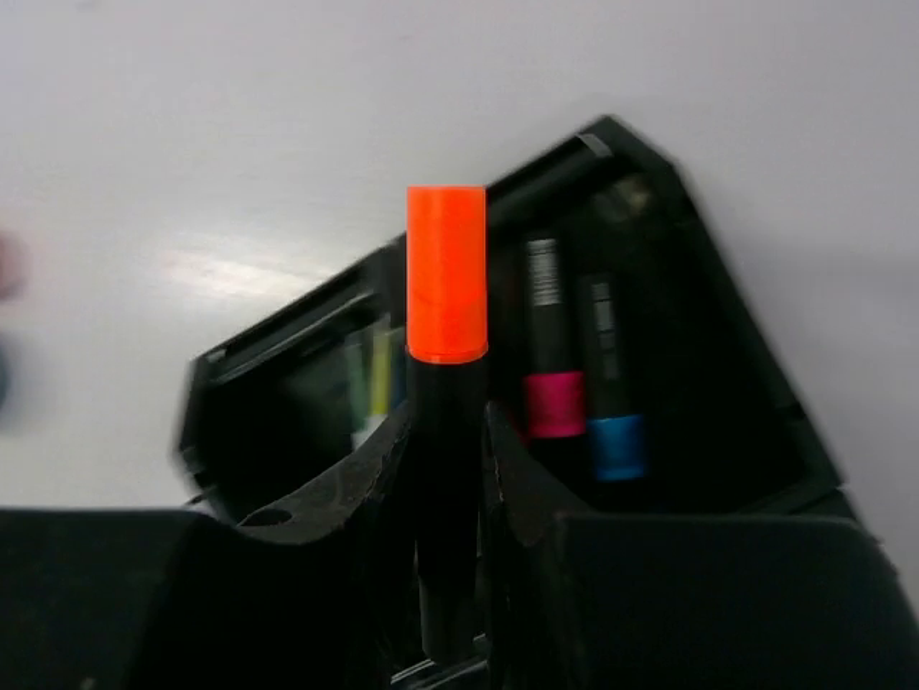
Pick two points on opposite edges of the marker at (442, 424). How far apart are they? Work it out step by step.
Physical size ≈ 1.5 cm
Edge pixels: (411, 425), (481, 424)
Size in pixels = √((481 − 411)² + (425 − 424)²) = 70 px
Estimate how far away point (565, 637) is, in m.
0.029
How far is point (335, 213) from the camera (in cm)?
30.2
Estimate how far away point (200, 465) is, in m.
0.245
